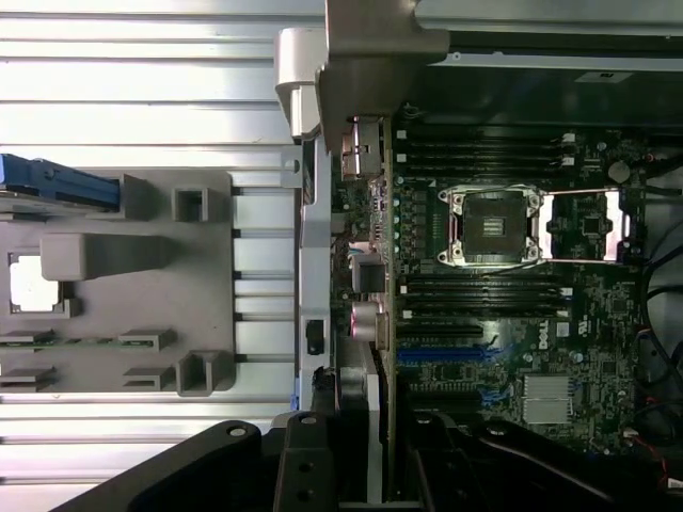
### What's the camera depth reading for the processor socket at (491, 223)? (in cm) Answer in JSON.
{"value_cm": 37.9}

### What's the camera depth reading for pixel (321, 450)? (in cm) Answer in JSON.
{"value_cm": 9.2}

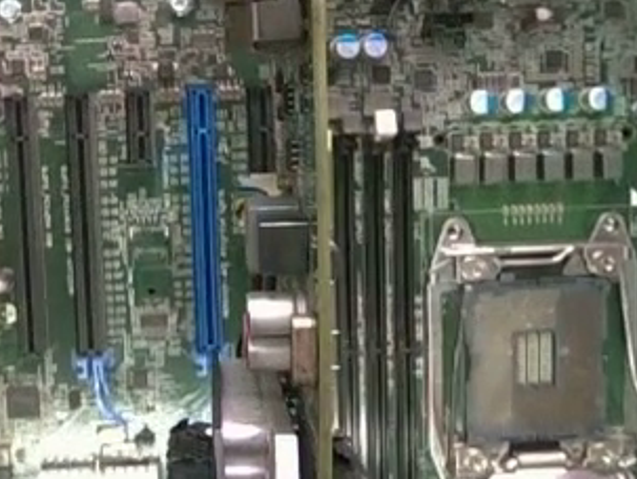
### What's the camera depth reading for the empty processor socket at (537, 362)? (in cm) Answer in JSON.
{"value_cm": 30.8}

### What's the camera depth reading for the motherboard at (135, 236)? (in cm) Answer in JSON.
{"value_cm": 28.3}

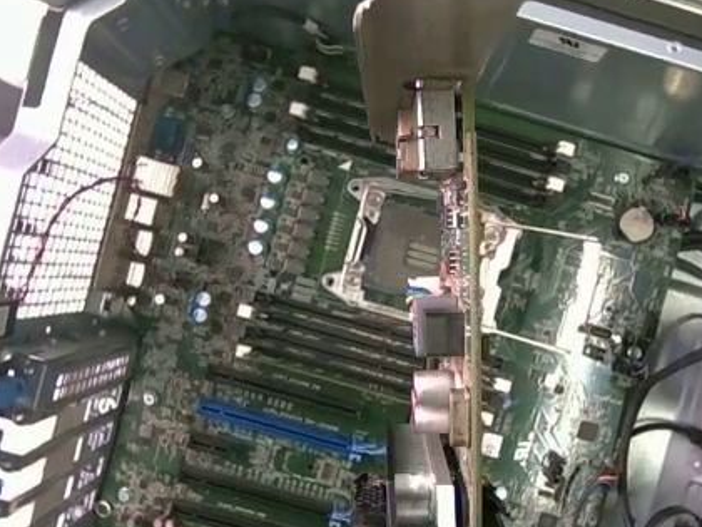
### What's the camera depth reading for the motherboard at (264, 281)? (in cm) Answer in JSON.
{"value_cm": 38.1}

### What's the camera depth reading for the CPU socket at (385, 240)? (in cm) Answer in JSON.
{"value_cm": 37.6}

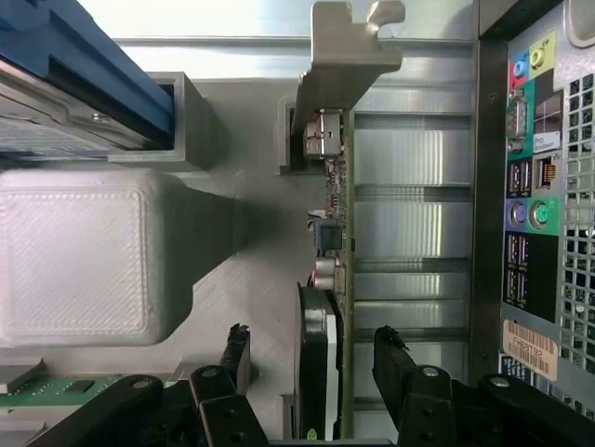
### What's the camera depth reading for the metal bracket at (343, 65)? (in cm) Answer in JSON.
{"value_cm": 7.6}

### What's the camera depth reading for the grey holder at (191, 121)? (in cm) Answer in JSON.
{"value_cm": 16.2}

